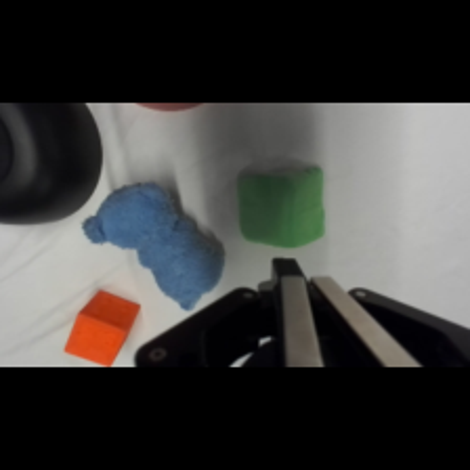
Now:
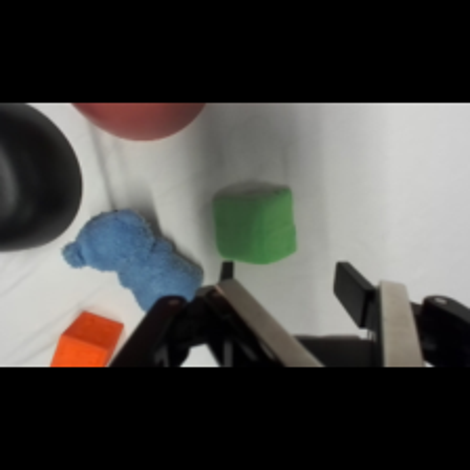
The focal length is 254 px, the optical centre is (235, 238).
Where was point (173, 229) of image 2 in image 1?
[194, 208]
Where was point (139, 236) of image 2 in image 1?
[162, 212]
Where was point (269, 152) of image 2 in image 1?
[301, 127]
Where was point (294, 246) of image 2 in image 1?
[322, 230]
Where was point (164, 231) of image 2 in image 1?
[185, 209]
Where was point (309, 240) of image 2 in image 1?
[337, 225]
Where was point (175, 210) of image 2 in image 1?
[197, 188]
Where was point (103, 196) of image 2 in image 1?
[123, 169]
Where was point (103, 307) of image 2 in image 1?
[120, 287]
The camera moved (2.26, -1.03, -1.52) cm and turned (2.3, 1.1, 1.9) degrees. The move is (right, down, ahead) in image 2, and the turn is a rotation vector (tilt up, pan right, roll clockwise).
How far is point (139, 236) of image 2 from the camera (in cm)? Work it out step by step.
Same point in image 1: (162, 212)
Lens distortion: small
With the camera's turn undone = (162, 212) rotated by (-2.3, -1.1, -1.9) degrees = (156, 225)
Disparity in x = 156 − 139 = 17 px
Pixels from centre = 156 − 235 = -79 px
Depth = (focal length × move right − pixels from centre × move ahead) ÷ disparity = (254 × 2.26 − (-79) × (-1.52)) ÷ 17 = (574.04 − 120.08) ÷ 17 = 453.96 ÷ 17 = 26.7 cm
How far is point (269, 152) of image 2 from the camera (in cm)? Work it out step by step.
Same point in image 1: (301, 127)
Lens distortion: small
With the camera's turn undone = (301, 127) rotated by (-2.3, -1.1, -1.9) degrees = (291, 137)
Disparity in x = 291 − 269 = 22 px
Pixels from centre = 291 − 235 = 56 px
Depth = (focal length × move right − pixels from centre × move ahead) ÷ disparity = (254 × 2.26 − 56 × (-1.52)) ÷ 22 = (574.04 − (-85.12)) ÷ 22 = 659.16 ÷ 22 = 30.0 cm
